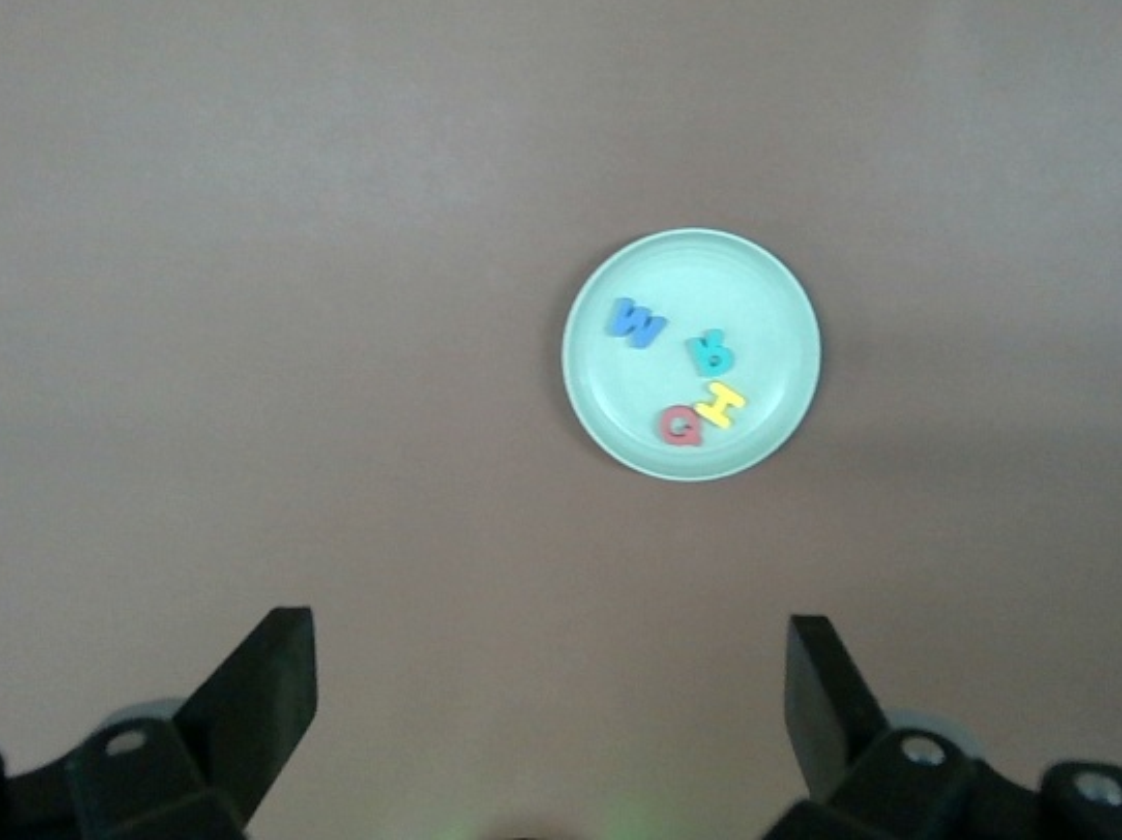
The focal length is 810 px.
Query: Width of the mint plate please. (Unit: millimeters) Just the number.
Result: 201
